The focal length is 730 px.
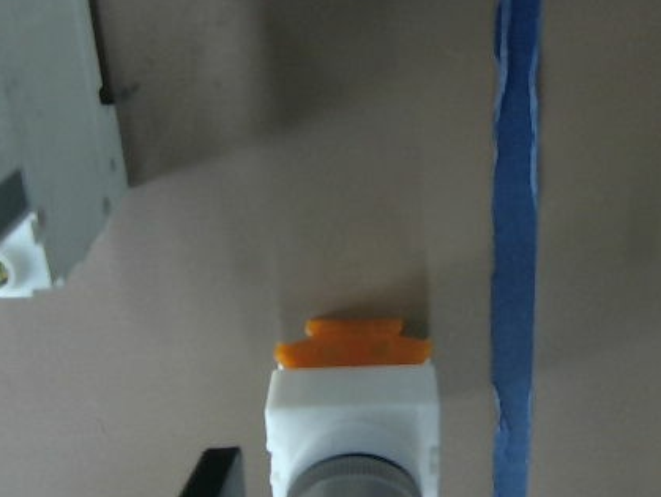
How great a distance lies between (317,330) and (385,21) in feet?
0.25

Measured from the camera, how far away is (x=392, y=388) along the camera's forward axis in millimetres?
159

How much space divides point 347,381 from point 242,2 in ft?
0.27

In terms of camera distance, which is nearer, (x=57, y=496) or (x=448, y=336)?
(x=448, y=336)

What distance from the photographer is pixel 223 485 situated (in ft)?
0.44

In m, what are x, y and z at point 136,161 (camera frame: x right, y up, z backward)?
(-0.043, 0.020, -0.168)

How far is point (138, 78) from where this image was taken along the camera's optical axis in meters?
0.16

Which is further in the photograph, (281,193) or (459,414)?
(459,414)

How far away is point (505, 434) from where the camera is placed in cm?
19.9

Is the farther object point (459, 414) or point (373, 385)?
point (459, 414)

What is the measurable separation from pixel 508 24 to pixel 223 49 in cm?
6.0

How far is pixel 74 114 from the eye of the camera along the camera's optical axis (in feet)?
0.46

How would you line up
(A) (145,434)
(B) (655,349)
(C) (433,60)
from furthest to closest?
(A) (145,434) → (B) (655,349) → (C) (433,60)

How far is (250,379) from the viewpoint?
0.20 metres

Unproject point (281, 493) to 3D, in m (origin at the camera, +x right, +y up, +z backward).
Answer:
(-0.010, -0.051, -0.159)

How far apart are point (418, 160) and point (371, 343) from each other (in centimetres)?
4.5

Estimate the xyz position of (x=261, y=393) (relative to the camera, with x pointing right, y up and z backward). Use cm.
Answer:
(-1.8, -3.8, -19.7)

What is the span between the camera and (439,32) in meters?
0.15

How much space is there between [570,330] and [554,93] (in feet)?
0.21

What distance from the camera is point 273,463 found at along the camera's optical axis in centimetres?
16.1

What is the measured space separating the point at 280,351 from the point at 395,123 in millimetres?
59

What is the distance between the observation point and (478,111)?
157mm

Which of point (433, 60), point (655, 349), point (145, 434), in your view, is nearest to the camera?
point (433, 60)
